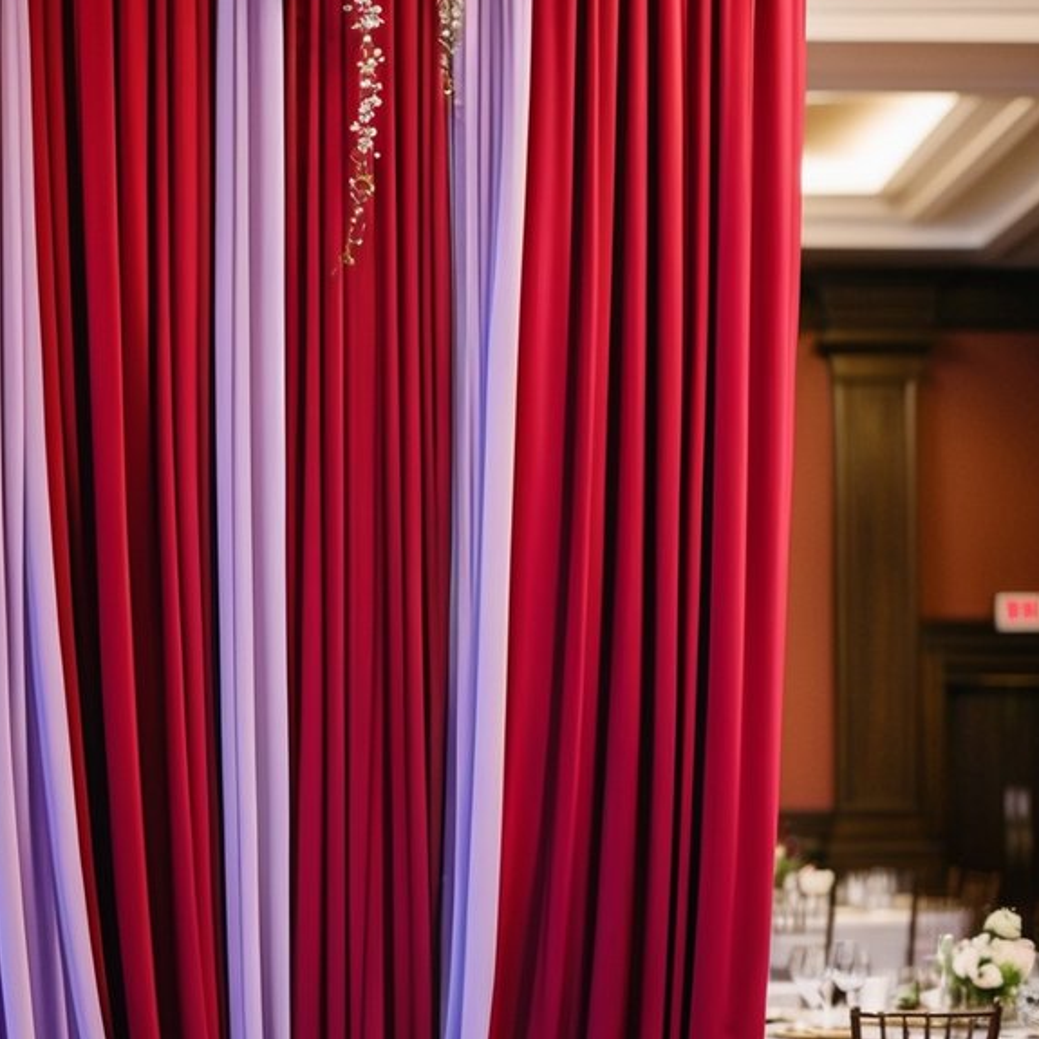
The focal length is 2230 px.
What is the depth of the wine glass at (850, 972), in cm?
682.8
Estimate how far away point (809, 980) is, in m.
7.45
